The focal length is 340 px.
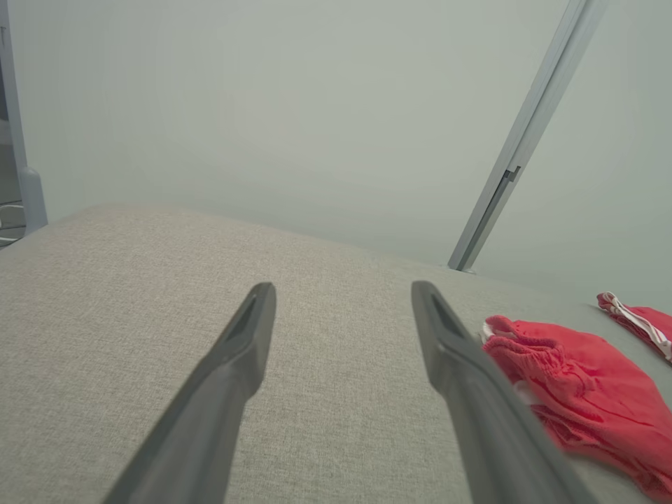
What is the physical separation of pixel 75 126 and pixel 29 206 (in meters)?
0.257

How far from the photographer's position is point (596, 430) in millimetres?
227

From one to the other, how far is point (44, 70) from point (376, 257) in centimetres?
72.1

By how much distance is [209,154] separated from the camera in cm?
72.1

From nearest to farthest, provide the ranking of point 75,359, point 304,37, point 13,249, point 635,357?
point 75,359
point 13,249
point 635,357
point 304,37

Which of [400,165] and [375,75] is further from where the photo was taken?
[400,165]

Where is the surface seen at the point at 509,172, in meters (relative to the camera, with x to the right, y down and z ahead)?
(0.377, -0.173, 0.729)

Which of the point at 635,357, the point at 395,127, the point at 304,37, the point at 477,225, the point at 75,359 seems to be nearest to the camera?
the point at 75,359

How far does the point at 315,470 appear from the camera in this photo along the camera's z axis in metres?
0.199

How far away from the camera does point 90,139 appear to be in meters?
0.712

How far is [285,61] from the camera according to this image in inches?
25.25

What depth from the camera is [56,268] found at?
316mm

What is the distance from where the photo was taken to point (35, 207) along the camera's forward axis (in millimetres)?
799

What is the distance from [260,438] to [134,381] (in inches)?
3.67

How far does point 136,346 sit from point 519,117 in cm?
74.7

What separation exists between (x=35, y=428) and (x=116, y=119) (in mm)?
674

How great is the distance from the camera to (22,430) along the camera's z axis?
0.184 metres

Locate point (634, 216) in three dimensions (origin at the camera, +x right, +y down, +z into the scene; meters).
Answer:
(0.699, -0.084, 0.756)

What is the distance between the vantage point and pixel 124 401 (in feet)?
0.694

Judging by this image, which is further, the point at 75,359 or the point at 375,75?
the point at 375,75

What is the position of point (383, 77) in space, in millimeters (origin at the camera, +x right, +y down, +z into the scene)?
(90, -328, 649)

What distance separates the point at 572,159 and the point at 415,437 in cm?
73.3

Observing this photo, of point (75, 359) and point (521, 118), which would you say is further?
point (521, 118)
